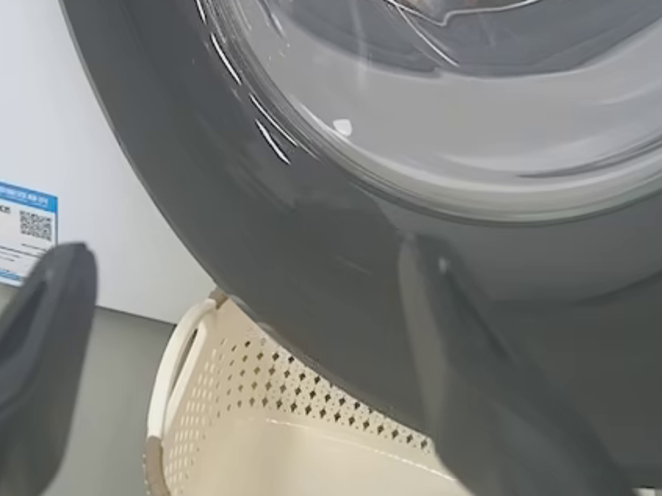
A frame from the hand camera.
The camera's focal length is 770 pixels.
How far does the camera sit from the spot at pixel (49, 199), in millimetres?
approx. 549 millimetres
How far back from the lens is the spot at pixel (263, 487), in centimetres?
approx. 58.2 centimetres
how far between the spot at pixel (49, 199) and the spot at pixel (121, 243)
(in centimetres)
approx. 6.3 centimetres
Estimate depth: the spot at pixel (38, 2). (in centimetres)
approx. 43.8 centimetres
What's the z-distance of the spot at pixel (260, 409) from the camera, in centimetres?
approx. 60.8 centimetres
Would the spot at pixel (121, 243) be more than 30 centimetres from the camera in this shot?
yes
